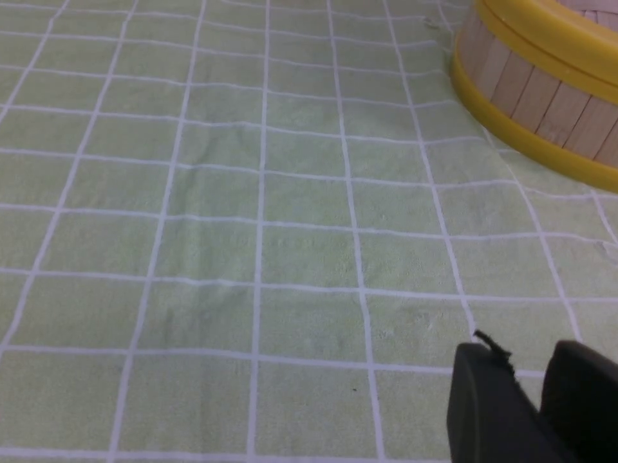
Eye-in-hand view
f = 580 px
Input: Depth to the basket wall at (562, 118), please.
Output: About 33.6 centimeters.
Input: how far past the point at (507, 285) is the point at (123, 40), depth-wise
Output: About 10.5 centimeters.
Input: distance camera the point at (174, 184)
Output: About 29.7 centimeters.
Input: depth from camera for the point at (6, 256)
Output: About 24.9 centimeters.
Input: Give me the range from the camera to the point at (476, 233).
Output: About 30.3 centimeters.
